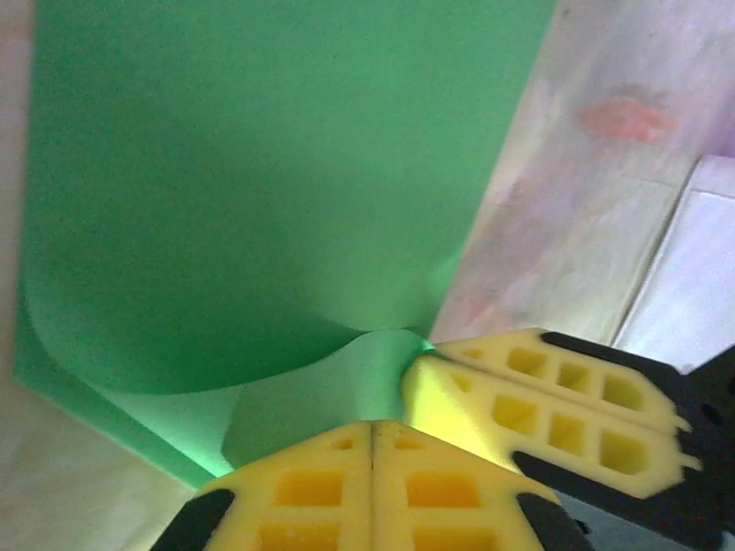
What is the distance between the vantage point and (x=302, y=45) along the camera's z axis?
0.224 feet

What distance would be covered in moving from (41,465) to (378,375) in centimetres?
7.3

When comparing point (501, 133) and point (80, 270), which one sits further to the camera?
point (501, 133)

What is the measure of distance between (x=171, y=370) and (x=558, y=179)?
0.15 meters

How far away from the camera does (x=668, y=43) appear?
209 mm

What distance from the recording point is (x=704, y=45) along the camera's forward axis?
0.26 metres

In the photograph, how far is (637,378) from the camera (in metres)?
0.12

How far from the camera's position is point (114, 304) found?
6.1cm

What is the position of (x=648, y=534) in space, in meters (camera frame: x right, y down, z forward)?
(0.053, 0.049, 0.085)

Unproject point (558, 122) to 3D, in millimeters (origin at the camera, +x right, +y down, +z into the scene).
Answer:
(63, -51, 148)

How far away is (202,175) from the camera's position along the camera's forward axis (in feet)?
0.21

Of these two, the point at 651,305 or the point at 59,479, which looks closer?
the point at 59,479

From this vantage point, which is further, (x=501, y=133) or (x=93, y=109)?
(x=501, y=133)

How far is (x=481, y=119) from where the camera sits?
113mm

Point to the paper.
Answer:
(264, 195)

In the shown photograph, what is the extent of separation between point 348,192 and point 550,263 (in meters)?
0.14

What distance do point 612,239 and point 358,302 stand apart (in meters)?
0.22

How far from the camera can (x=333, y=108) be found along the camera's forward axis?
0.08 meters
